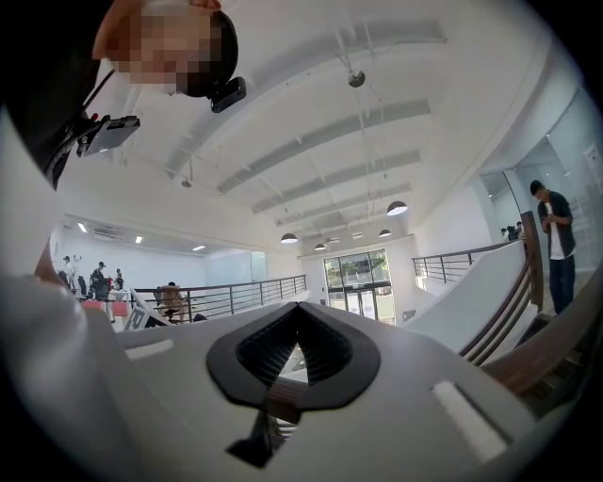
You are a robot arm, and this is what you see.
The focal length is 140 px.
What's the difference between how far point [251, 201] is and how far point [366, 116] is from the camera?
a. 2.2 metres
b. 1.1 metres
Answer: a. 2.2 metres
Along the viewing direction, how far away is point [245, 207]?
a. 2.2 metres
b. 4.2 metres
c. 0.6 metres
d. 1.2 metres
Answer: b. 4.2 metres
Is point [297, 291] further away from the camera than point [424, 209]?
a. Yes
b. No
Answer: a. Yes
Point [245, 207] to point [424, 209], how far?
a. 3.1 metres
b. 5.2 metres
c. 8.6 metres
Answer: b. 5.2 metres
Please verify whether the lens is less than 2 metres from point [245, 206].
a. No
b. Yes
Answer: a. No
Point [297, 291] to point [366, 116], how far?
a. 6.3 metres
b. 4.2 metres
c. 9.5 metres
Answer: a. 6.3 metres
